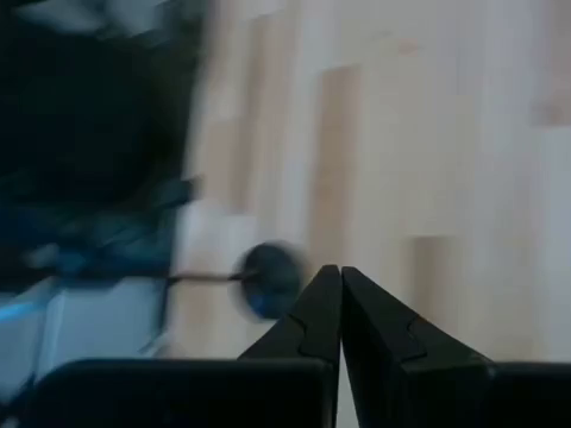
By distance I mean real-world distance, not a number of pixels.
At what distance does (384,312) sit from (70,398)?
0.054m

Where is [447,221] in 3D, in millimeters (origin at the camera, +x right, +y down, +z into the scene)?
(113, 5, 262)

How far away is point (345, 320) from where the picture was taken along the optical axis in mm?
88

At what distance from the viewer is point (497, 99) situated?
25.9cm

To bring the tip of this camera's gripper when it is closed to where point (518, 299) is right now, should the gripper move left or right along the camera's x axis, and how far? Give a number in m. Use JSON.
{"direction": "right", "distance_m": 0.131}

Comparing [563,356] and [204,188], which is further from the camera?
[204,188]

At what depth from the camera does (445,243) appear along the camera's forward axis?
0.261 metres

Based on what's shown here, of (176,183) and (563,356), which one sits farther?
(176,183)

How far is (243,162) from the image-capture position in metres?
0.351

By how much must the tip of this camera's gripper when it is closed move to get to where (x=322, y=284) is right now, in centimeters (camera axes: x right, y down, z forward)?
(-0.7, -0.3, -1.9)

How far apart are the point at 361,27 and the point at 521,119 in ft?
0.519

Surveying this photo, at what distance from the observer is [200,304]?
35.0 centimetres

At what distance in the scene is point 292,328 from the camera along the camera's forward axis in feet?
0.225

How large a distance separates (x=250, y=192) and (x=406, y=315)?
27.8 cm

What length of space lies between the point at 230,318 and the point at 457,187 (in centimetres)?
21.0

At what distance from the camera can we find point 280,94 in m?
0.352

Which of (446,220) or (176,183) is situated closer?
(446,220)

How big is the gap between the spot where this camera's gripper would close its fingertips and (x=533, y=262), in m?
0.190

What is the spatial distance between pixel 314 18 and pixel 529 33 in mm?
192

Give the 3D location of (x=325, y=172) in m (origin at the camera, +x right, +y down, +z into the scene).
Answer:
(0.032, -0.033, 0.311)

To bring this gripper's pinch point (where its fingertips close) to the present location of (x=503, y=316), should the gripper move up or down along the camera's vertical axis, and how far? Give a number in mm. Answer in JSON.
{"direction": "down", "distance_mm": 46}

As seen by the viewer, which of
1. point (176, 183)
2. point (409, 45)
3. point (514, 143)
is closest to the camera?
point (514, 143)

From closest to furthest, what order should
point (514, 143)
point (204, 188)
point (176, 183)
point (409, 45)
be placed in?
point (514, 143) → point (409, 45) → point (204, 188) → point (176, 183)

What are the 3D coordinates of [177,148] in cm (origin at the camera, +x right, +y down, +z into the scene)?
(-11.8, -7.3, 43.3)

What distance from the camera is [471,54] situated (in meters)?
0.272

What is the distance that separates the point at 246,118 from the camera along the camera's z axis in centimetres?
35.9

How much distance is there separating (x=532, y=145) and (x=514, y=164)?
1.6 cm
